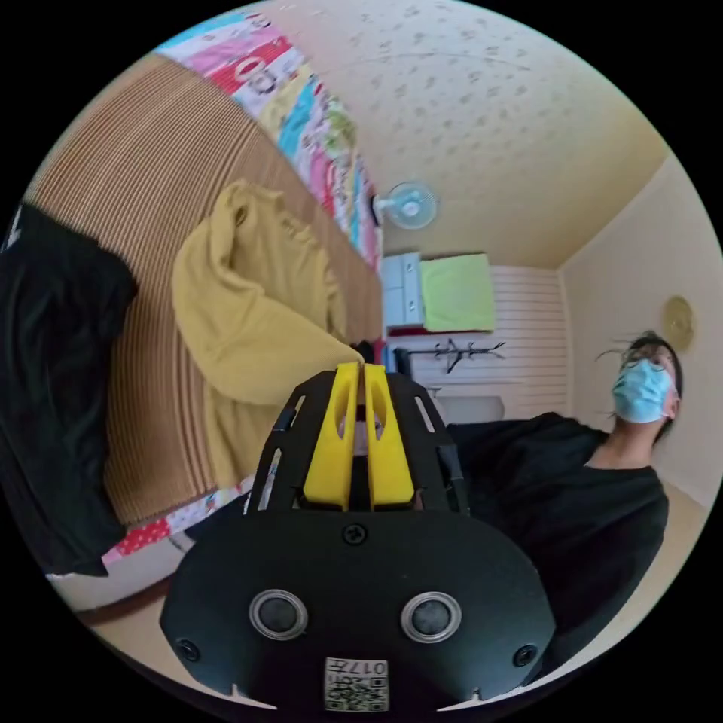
Input: Estimate the camera's range to the spot at x=463, y=364. Report lengths in feet.
Output: Roughly 9.2 feet from the viewpoint.
Input: Estimate the camera's range to the spot at x=482, y=293. Report lengths in feet.
Output: Roughly 7.9 feet from the viewpoint.
Input: Estimate the camera's range to the spot at x=254, y=255. Report lengths in feet.
Output: Roughly 1.4 feet from the viewpoint.
Input: Estimate the camera's range to the spot at x=526, y=331. Report lengths in feet.
Output: Roughly 8.3 feet from the viewpoint.
Input: Estimate the camera's range to the spot at x=471, y=362. Report lengths in feet.
Output: Roughly 9.1 feet from the viewpoint.
Input: Estimate the camera's range to the spot at x=495, y=241. Report lengths in feet.
Output: Roughly 6.7 feet from the viewpoint.
Input: So how far away from us is the spot at x=492, y=345 in this picture? Report lengths in feet.
Output: I'd estimate 8.7 feet.
